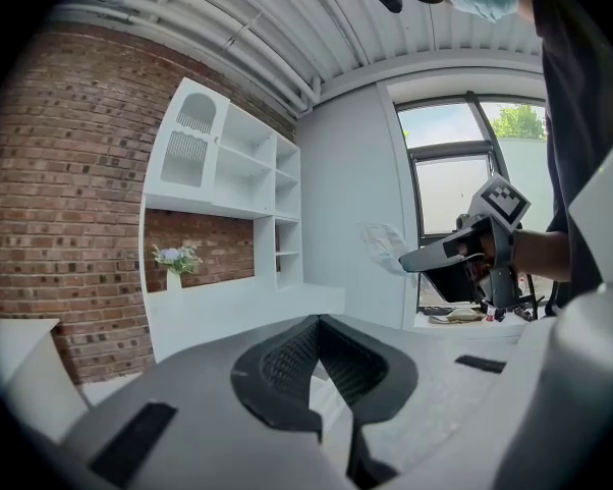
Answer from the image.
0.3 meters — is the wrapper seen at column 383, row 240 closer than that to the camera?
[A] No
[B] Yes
[B]
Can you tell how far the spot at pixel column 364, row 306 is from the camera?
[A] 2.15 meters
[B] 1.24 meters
[B]
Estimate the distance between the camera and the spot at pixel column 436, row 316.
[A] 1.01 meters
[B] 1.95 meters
[A]
